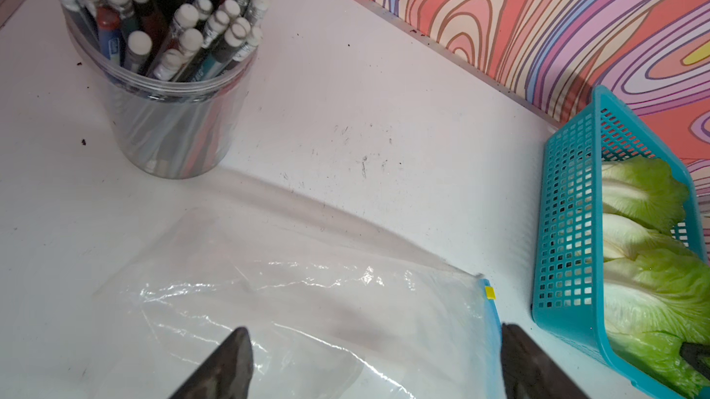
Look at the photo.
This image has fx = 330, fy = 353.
the pencil cup located at 173,121 left-right offset from the jaws (mm; use signs: + is right) = -117
Up/down (gripper camera) from the tool axis to the pencil cup located at 173,121 = up
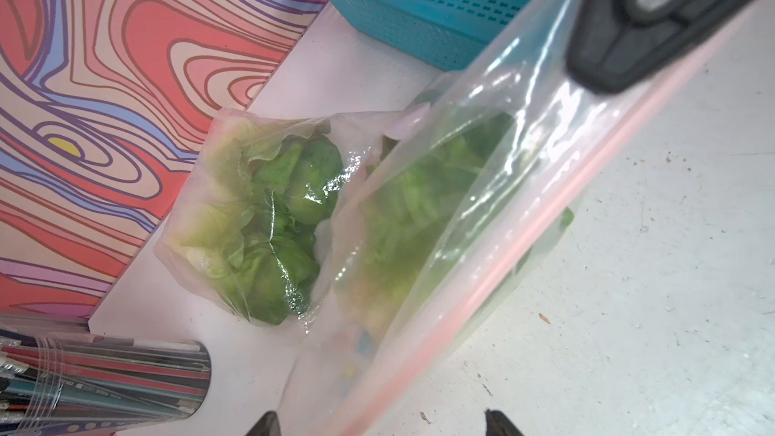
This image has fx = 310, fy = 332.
the teal basket located at 441,25 left-right offset from the jaws (mm; positive means right) = +49
Up/down (gripper camera) from the tool axis to the teal basket located at 441,25 = up
